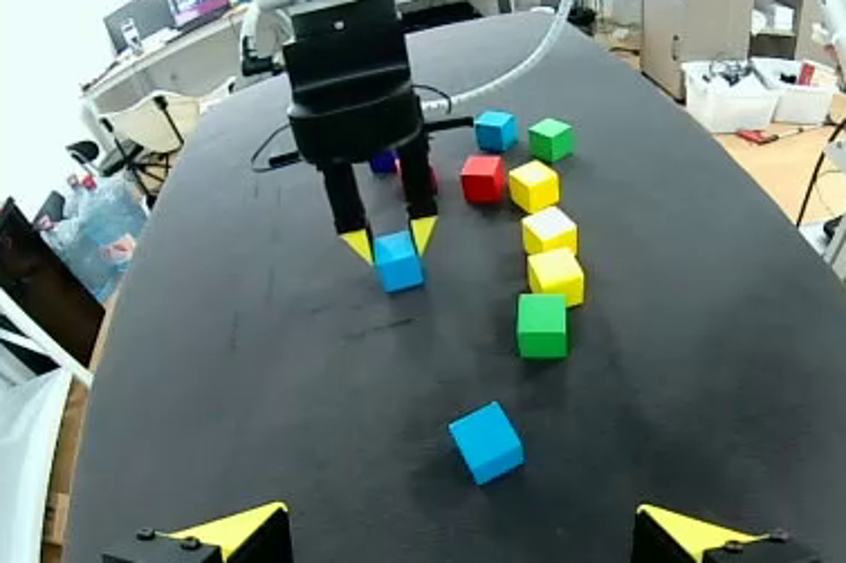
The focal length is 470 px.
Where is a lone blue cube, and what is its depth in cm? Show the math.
Location: (483, 442)
Edges: (472, 411), (503, 473)
Span in the image = √((503 − 472)² + (473 − 411)²) = 69 px
Physical span ≈ 3.8 cm
Distance = focal length × physical span / span in the image = 470 × 3.8 / 69 = 25.9 cm
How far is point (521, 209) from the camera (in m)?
0.395
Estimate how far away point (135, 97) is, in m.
2.554
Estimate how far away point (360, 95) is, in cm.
22.6
